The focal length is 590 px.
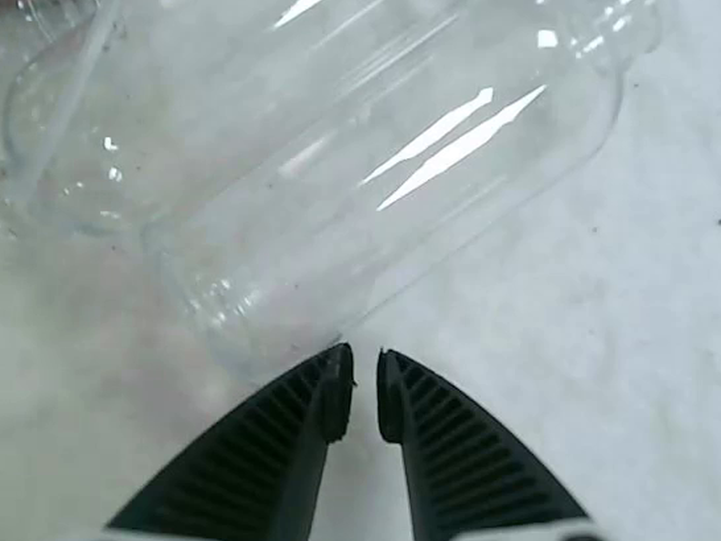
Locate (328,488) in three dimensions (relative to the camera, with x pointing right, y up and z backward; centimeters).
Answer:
(-0.8, -5.3, -14.4)

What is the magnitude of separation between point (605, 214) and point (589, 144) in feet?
0.058

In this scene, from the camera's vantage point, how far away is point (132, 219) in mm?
154

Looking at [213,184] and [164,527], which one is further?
[213,184]

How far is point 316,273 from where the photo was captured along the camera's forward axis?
0.148m

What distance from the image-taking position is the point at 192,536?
81 millimetres

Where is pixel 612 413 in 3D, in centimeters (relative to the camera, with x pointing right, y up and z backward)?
(6.0, -3.4, -13.9)

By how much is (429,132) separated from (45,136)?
9.9 cm

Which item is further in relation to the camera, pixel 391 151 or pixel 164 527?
pixel 391 151

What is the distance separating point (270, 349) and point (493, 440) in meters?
0.063

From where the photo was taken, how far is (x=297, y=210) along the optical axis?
150 mm

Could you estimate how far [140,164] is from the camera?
0.512ft

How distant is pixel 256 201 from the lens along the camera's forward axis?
0.152 metres

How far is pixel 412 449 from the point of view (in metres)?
0.103

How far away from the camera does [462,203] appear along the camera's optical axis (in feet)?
0.482

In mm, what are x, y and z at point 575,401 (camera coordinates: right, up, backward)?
(51, -31, -140)

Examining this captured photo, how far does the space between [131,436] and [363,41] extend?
0.115 m

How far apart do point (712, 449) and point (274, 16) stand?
0.151 metres

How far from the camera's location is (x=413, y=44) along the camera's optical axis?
0.152 metres

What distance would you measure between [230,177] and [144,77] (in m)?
0.035
